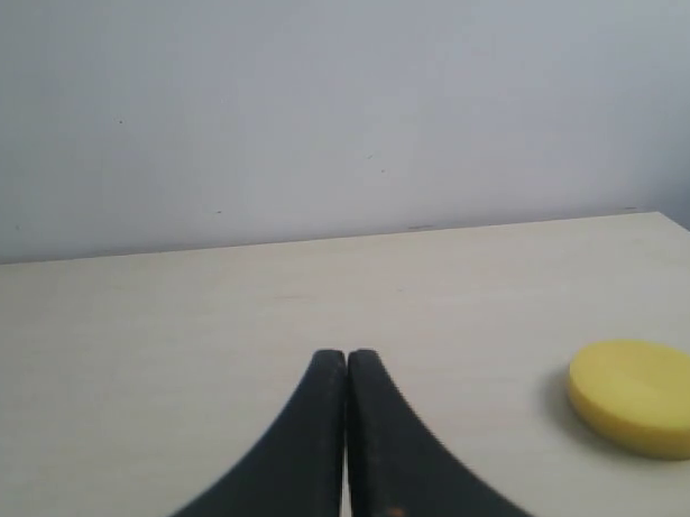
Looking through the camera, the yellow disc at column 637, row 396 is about 39.5 centimeters away.
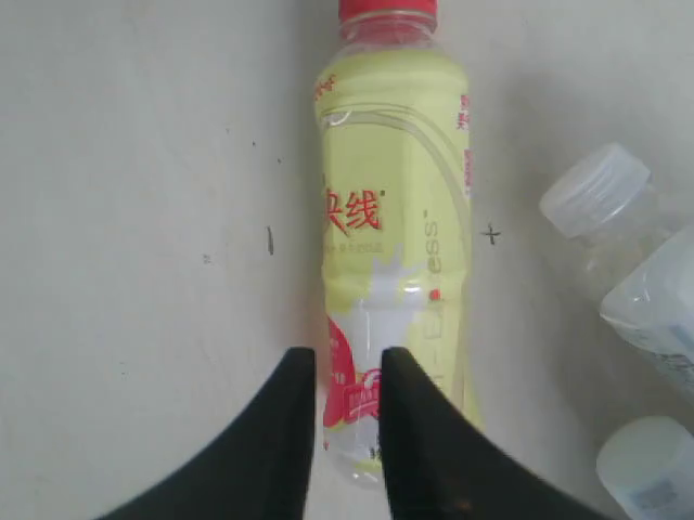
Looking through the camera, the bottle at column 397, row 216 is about 20.1 centimeters away.
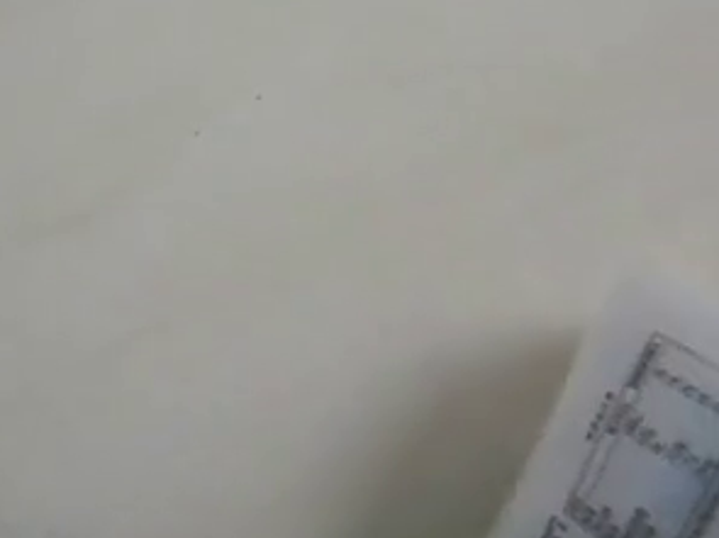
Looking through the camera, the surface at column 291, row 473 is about 25.2 centimeters away.
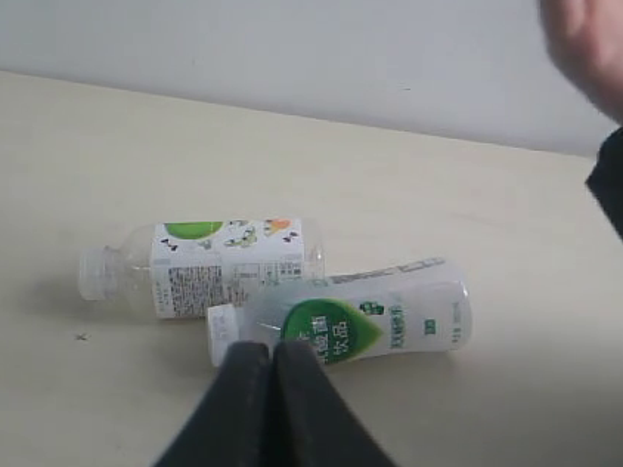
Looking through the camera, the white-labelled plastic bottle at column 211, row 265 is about 51.8 centimeters away.
